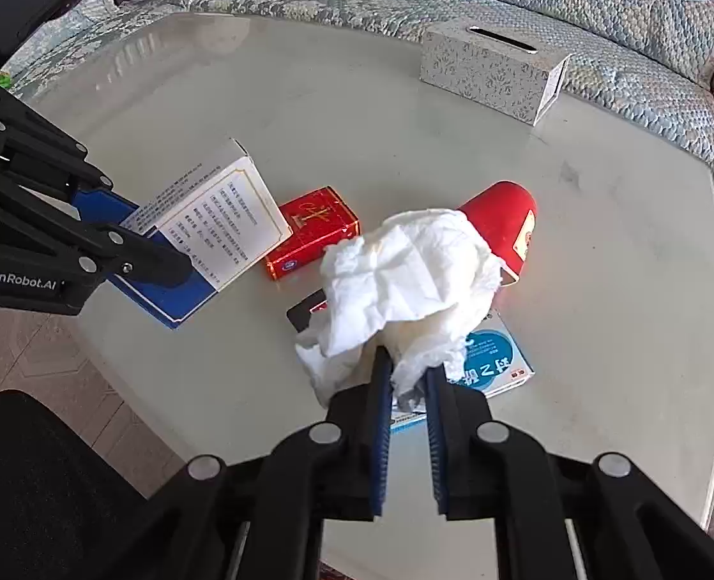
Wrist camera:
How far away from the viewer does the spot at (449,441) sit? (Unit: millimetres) 75
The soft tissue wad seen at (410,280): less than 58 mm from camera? Nope.
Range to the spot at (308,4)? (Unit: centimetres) 91.0
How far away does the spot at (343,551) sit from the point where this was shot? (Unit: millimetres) 214
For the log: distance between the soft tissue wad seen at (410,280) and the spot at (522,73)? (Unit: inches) 17.5
